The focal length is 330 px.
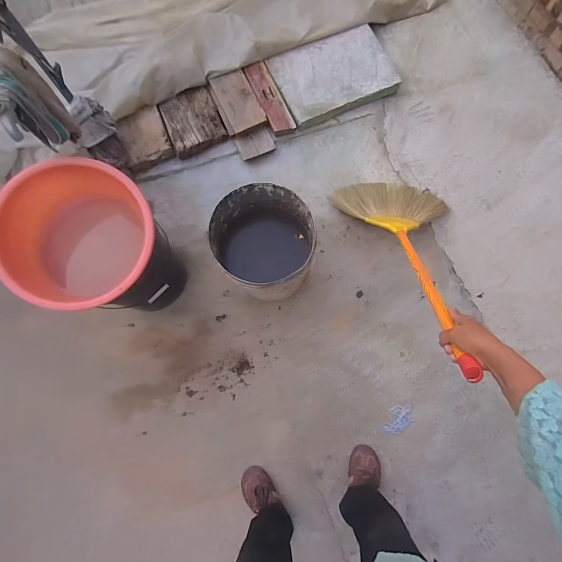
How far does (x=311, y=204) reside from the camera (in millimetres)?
1241

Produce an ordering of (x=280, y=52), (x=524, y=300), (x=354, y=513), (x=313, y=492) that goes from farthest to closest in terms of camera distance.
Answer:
(x=280, y=52) → (x=524, y=300) → (x=313, y=492) → (x=354, y=513)

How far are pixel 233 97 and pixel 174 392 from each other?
3.541 feet

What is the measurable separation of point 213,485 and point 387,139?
1398 millimetres

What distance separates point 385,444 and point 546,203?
3.467 feet

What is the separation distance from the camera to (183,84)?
1.20m

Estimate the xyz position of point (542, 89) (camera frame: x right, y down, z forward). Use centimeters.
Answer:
(109.8, -80.3, 137.5)

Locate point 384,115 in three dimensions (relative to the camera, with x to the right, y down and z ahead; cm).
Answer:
(41.4, -66.4, 131.3)

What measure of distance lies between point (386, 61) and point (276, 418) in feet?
4.57

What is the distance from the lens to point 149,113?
1202 millimetres

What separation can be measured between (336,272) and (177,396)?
68.9 centimetres

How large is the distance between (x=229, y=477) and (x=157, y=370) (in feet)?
1.37

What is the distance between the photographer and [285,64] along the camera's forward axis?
1282 millimetres

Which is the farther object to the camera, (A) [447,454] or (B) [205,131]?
(B) [205,131]

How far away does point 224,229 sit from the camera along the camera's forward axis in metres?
0.97

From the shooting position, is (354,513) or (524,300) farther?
(524,300)

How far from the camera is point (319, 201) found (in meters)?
1.24

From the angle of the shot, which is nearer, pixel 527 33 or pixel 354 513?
pixel 354 513

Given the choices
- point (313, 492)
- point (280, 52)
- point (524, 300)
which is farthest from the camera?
point (280, 52)

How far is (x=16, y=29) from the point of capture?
75.4cm

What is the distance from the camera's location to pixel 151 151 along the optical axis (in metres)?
1.19

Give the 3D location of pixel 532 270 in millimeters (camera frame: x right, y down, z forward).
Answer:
(883, -37, 1151)

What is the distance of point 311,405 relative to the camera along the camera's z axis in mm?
1086
